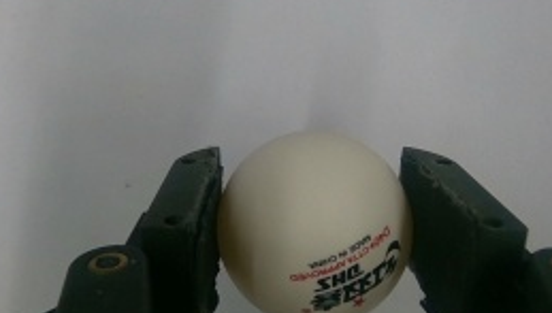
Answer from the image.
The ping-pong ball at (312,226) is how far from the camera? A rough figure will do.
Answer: It's 7 cm away.
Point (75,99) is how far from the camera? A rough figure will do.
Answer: It's 17 cm away.
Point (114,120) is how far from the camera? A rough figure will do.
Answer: It's 17 cm away.
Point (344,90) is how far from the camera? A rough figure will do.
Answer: It's 16 cm away.
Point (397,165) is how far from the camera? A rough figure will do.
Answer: It's 16 cm away.
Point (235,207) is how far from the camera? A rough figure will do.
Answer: It's 8 cm away.
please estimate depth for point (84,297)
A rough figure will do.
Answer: Estimated at 6 cm.
